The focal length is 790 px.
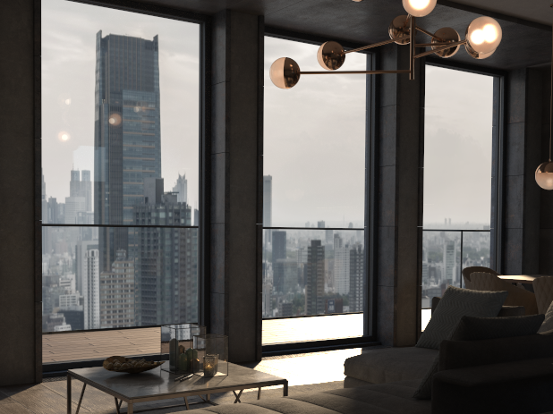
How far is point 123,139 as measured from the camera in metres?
6.58

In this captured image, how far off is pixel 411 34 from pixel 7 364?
3650 mm

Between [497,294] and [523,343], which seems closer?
[523,343]

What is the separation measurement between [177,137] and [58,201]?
1.17m

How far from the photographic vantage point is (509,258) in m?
8.94

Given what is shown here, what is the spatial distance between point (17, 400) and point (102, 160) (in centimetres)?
209

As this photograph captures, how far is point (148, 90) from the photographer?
6712mm

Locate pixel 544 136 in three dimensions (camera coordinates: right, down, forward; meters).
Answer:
(3.07, -0.81, 9.01)

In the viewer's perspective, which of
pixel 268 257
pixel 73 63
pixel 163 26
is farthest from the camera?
pixel 268 257

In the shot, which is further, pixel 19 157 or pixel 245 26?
pixel 245 26

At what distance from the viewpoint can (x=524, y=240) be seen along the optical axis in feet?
28.9

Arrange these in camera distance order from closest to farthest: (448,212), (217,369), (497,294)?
(217,369) < (497,294) < (448,212)

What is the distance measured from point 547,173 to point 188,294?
3.20 meters

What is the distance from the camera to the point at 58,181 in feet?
20.6

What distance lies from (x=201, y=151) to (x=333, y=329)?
7.21 ft

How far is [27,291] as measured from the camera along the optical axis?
5.86 meters

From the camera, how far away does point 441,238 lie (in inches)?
336

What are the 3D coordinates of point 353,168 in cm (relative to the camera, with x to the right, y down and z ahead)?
(76, -38, 788)

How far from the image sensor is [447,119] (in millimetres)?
8601

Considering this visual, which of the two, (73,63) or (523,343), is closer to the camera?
(523,343)

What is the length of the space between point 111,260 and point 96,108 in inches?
48.3

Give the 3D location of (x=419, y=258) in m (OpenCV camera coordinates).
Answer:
(1.45, 0.53, 7.94)

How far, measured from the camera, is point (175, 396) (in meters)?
3.96
